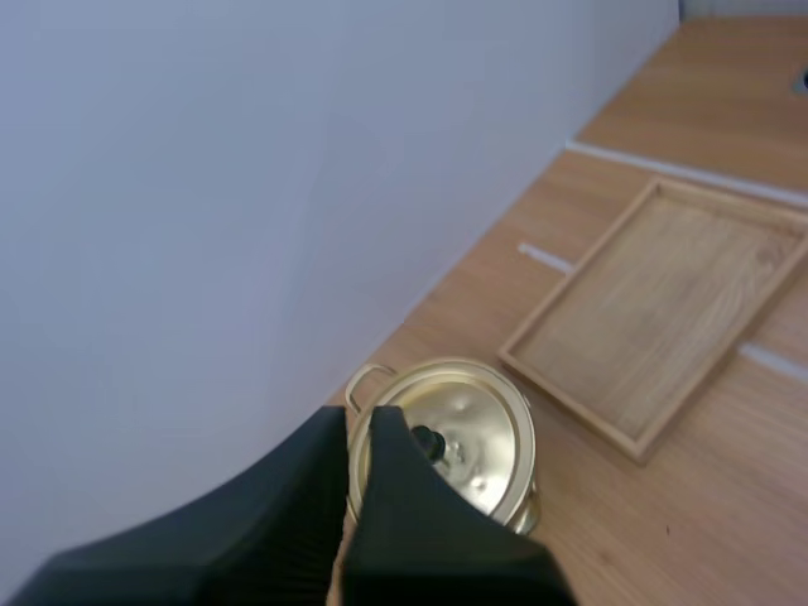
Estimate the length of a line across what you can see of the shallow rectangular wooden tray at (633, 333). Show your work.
Physical size: about 16.1 cm
Edge pixels: (598, 242), (731, 349)
Size in the image = sqrt((731 - 598)^2 + (349 - 242)^2) = 171 px
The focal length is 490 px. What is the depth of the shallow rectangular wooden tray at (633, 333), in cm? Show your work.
Depth = focal length * physical size / size in the image = 490 * 16.1 / 171 = 46.1 cm
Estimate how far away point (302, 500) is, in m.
0.081
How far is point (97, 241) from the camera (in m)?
0.364
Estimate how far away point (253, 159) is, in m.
0.409
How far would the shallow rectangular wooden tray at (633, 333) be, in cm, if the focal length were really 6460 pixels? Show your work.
Depth = focal length * physical size / size in the image = 6460 * 16.1 / 171 = 608.2 cm
